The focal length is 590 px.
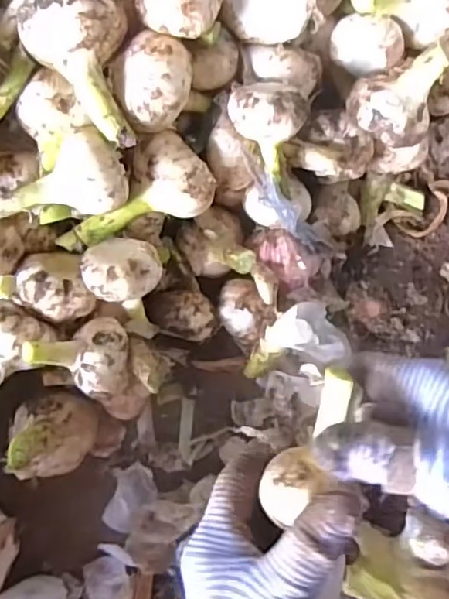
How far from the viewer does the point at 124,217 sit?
399 millimetres

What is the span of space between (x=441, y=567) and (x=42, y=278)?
13.62 inches

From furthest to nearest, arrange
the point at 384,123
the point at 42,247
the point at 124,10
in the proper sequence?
the point at 42,247
the point at 384,123
the point at 124,10

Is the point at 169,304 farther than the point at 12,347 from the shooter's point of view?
Yes

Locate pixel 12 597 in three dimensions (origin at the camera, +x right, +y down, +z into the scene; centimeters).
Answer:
(-14.2, 19.8, 44.2)

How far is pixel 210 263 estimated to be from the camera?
446mm

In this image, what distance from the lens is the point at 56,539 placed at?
19.36 inches

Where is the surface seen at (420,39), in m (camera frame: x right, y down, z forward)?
(0.140, -0.186, 0.397)

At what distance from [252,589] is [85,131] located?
0.259 meters

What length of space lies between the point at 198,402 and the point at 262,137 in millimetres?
218

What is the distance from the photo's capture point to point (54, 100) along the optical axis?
369 mm

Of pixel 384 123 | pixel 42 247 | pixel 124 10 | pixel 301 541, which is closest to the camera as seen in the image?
pixel 301 541

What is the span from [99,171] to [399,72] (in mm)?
211

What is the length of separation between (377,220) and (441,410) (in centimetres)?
20.4

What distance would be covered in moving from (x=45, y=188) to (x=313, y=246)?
0.187 m

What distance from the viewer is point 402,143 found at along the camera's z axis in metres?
0.388

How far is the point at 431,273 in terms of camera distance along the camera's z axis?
475 millimetres

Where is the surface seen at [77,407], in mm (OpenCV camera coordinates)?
(-105, 75, 449)

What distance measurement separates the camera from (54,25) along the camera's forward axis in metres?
0.325

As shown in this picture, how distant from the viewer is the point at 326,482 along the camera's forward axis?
1.005ft

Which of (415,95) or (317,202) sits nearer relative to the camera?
(415,95)

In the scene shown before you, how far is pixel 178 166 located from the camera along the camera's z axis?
371 mm

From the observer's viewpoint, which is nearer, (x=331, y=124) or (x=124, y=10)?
(x=124, y=10)
